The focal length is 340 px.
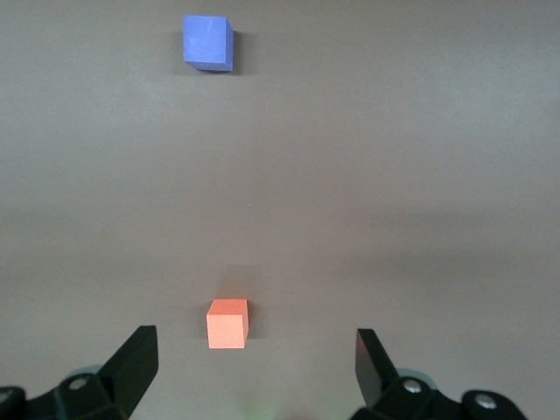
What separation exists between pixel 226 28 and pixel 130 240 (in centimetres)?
38.2

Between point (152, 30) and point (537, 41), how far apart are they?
0.597 metres

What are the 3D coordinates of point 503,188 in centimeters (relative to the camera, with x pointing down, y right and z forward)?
(-3.9, 37.6, 57.0)

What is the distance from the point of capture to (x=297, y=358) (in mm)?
644

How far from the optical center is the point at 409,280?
1.991 feet

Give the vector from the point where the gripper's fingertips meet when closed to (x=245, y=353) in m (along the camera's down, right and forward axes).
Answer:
(0.210, -0.059, 0.479)

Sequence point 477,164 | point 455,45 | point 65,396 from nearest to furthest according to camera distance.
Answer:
point 65,396, point 455,45, point 477,164

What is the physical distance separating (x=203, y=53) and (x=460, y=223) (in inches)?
19.56

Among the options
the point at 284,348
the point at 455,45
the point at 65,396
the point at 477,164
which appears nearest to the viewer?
the point at 65,396

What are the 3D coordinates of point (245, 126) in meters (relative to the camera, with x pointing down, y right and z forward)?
(-0.138, -0.060, 0.552)

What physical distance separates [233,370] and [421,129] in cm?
55.5

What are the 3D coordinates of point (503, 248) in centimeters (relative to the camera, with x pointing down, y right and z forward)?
(6.5, 39.1, 59.2)

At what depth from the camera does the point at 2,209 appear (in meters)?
0.584

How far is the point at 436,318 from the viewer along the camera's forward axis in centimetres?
62.2

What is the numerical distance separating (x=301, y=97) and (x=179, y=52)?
20.4 centimetres

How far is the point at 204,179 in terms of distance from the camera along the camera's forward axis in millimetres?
571

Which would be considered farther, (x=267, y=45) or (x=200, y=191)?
(x=200, y=191)

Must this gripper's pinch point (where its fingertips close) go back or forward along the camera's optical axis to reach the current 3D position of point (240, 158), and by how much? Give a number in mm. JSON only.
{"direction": "forward", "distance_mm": 400}

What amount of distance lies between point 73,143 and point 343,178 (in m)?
0.454

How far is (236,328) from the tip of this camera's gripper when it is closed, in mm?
431

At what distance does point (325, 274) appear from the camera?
606 millimetres

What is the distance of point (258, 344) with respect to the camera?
0.639 m

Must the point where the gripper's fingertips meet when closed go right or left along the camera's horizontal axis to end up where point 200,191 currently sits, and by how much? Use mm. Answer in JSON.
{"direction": "left", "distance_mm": 128}

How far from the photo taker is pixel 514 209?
577mm

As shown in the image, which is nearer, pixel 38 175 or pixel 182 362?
pixel 38 175

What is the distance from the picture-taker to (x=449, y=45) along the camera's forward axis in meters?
0.522

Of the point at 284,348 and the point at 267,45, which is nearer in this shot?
the point at 267,45
